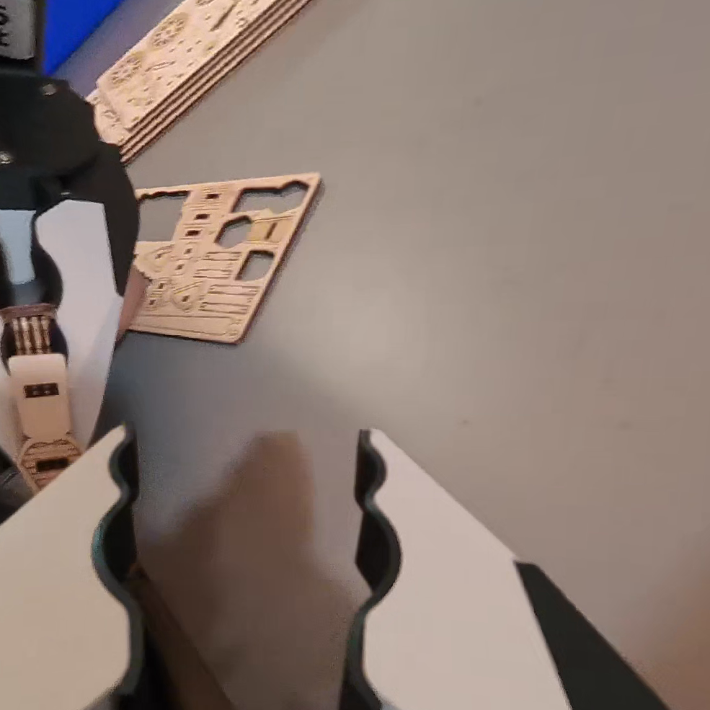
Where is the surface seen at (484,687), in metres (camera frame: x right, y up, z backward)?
(0.016, -0.041, -0.068)

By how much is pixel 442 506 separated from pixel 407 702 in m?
0.04

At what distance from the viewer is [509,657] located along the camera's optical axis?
0.07 m

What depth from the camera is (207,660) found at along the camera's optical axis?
16.8 centimetres

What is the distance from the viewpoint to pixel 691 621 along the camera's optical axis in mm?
141

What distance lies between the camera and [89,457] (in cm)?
10.7

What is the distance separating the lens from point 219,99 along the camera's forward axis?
0.37m

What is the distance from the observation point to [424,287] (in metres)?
0.23

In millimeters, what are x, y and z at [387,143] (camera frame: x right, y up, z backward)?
(9, 86, -286)

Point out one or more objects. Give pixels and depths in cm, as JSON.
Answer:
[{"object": "laser-cut wooden parts sheet", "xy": [217, 260], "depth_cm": 28.4}, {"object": "wooden assembly", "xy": [41, 409], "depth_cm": 15.4}, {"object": "grey table", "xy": [607, 237], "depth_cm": 21.6}]

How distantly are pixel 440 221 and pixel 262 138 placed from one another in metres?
0.13

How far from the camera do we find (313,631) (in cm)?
16.4

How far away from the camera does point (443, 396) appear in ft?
0.66
